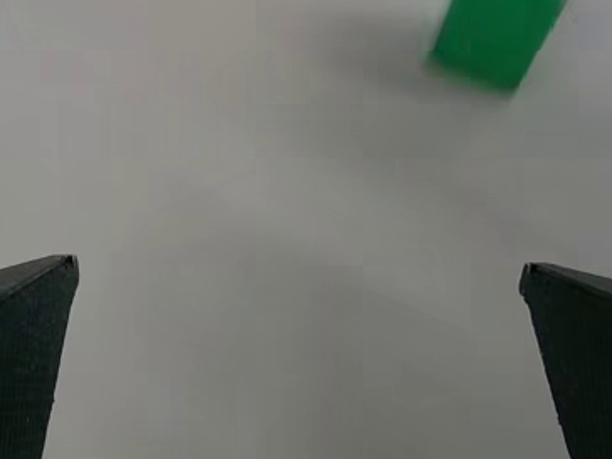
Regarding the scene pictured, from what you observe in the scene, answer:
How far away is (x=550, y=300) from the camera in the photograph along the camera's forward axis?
0.316ft

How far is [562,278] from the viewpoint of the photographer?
9.4cm

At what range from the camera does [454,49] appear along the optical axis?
0.696 feet

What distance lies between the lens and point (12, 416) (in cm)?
7.2

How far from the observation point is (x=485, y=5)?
0.20 m

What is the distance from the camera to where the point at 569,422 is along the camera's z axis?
0.09 metres

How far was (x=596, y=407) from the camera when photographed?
83 mm

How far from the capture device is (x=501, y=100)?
212 mm

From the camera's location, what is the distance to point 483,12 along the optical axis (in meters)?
0.20
